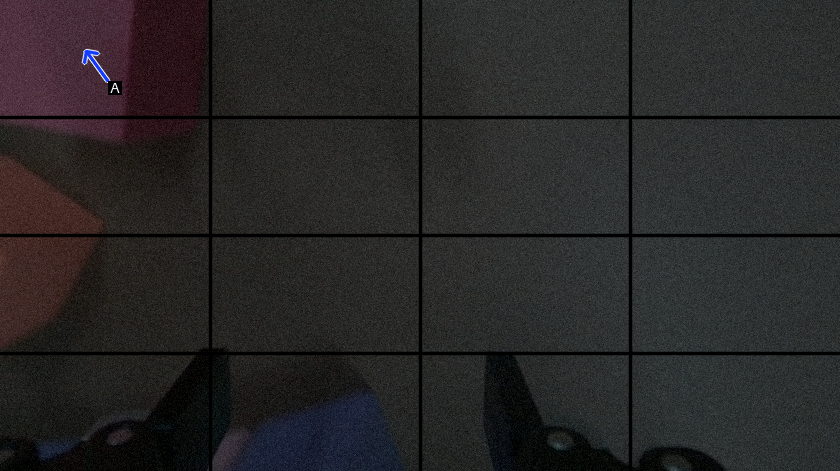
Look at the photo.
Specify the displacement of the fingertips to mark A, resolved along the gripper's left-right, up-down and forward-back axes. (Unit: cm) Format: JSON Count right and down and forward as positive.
{"right_cm": -9.6, "down_cm": -10.0, "forward_cm": 4.7}
